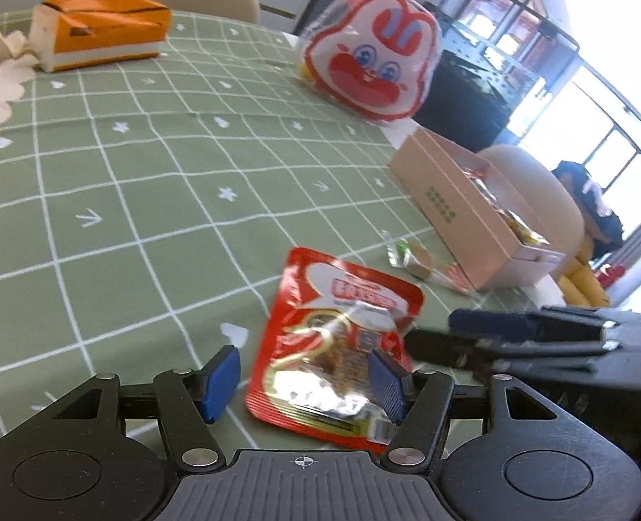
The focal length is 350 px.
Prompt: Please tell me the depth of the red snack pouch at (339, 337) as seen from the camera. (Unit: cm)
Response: 18.9 centimetres

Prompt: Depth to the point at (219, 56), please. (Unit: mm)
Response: 435 millimetres

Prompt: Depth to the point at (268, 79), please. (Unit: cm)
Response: 44.8 centimetres

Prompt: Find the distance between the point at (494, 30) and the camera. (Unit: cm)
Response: 251.3 centimetres

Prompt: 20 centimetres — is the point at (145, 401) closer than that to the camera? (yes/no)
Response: yes

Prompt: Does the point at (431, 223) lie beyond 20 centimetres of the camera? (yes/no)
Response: yes

